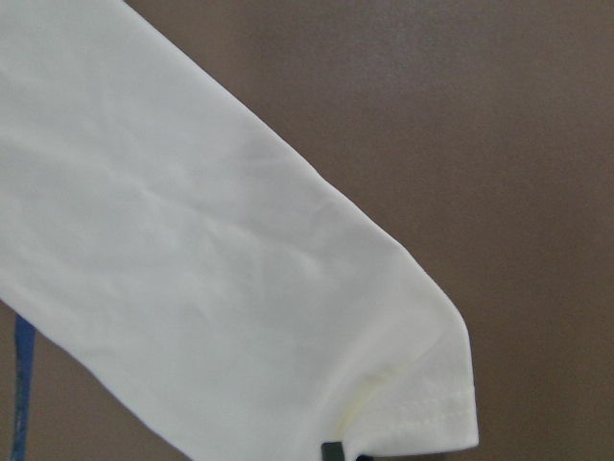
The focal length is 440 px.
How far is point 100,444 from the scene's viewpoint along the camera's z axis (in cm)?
19.1

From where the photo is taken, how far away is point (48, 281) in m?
0.195

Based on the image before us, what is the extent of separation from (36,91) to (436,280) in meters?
0.196

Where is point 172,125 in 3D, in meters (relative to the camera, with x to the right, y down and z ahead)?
(-0.059, -0.045, 0.192)

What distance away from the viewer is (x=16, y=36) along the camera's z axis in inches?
8.04

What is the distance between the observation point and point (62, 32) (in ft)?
0.661

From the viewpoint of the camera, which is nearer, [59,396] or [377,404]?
[377,404]

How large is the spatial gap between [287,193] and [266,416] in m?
0.092

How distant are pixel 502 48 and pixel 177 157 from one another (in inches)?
5.60

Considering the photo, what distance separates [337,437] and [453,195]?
10.6 centimetres

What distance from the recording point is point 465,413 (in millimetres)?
167

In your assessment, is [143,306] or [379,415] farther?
[143,306]

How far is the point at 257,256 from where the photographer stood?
187 mm

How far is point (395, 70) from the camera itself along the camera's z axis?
0.184 m

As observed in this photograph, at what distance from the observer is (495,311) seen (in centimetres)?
17.7

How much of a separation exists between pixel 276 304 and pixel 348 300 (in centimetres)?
3.0

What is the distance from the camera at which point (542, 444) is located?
0.563 feet

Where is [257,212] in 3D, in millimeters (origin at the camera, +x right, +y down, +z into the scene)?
(-21, -7, 188)

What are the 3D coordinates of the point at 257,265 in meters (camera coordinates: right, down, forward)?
(-0.021, 0.015, 0.187)

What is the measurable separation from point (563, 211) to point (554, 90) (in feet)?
0.159
